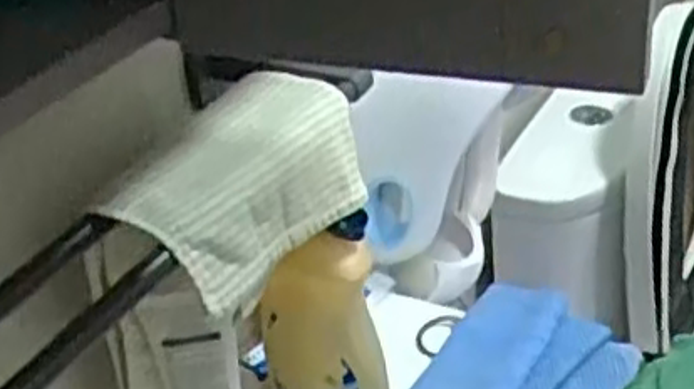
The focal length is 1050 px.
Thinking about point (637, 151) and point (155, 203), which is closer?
point (155, 203)

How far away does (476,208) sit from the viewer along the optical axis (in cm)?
101.2

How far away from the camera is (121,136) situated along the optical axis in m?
0.59

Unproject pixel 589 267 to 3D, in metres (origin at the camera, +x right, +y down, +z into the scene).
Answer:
(0.270, 0.081, 1.163)

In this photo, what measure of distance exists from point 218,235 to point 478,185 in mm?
487

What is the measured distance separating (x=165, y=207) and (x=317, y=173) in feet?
0.34

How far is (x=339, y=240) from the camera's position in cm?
65.4

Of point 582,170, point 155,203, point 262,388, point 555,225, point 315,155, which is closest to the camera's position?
point 155,203

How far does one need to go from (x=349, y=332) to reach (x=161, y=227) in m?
0.20

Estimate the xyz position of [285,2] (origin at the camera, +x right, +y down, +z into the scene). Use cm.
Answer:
(-3.0, -9.5, 52.1)

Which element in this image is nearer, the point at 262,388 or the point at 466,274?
the point at 262,388

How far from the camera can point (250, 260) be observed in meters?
0.56

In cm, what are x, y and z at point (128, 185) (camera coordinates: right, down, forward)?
(-11.7, -0.5, 56.4)

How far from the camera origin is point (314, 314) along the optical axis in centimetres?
68.9

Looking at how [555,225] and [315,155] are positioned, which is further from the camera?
[555,225]

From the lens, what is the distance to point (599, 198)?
1.12 metres

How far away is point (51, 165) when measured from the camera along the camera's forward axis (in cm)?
59.3

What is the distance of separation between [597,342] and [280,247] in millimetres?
289

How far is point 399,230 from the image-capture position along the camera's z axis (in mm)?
876

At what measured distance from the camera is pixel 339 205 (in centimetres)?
62.3

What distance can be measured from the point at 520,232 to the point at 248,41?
60.3 centimetres

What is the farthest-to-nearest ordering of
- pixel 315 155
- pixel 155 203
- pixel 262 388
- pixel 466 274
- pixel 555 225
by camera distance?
pixel 555 225
pixel 466 274
pixel 262 388
pixel 315 155
pixel 155 203

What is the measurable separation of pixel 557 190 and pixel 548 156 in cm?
6.9
